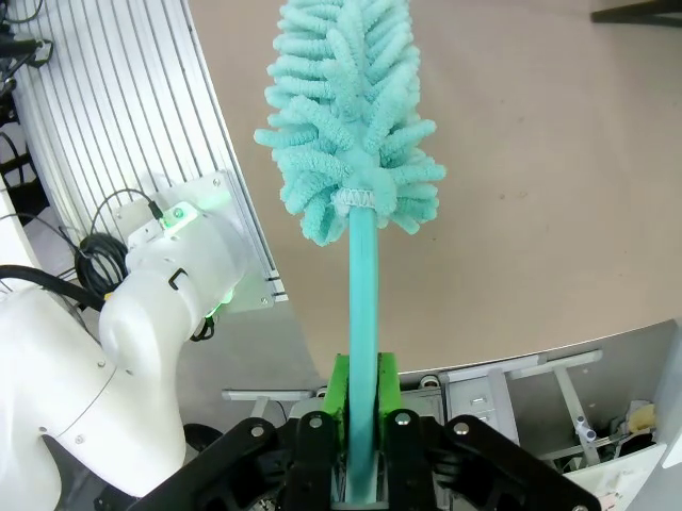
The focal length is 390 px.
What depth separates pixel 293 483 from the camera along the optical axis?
80 mm

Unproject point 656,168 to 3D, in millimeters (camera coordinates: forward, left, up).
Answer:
(293, -338, 102)

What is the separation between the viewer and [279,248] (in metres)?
0.451

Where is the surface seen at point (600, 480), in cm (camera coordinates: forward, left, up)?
(69.8, -67.2, -53.7)

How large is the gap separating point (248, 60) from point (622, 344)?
1.623m

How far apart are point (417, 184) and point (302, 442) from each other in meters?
0.096

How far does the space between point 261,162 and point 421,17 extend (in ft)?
0.725

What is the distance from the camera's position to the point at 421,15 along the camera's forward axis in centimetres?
29.6

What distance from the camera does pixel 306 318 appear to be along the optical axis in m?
0.491

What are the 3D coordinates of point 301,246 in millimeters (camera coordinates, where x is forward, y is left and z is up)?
(442, 35, 23)

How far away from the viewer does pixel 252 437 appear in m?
0.099

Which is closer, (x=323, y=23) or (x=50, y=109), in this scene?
(x=323, y=23)

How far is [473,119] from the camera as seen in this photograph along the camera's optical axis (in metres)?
0.333

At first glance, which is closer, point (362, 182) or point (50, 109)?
point (362, 182)

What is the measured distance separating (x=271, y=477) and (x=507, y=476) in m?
0.065

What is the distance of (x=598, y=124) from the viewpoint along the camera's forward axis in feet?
0.970

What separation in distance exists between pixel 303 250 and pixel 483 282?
208mm

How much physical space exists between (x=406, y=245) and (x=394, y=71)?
29.6 cm

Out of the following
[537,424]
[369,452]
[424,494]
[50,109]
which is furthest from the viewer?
[537,424]

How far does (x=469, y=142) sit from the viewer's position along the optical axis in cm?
34.5

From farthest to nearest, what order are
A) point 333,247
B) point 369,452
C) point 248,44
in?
point 333,247 > point 248,44 > point 369,452

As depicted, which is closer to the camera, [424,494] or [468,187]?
[424,494]

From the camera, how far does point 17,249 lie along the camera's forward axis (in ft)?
1.770
